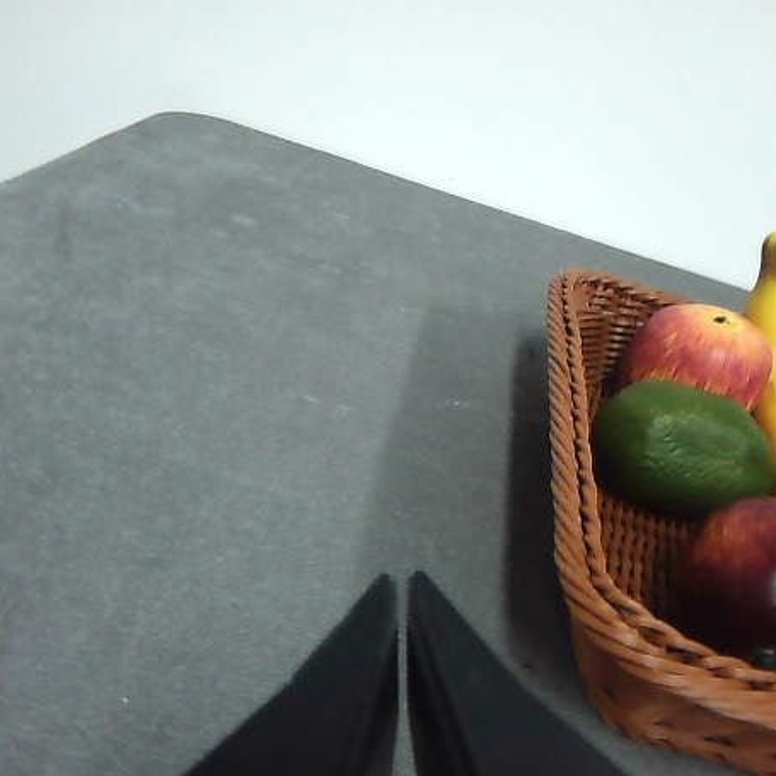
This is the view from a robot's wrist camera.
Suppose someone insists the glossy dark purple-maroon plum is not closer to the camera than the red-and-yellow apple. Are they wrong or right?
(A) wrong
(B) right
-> A
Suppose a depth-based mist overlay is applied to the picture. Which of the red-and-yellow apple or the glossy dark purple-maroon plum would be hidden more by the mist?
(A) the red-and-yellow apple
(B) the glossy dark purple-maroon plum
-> A
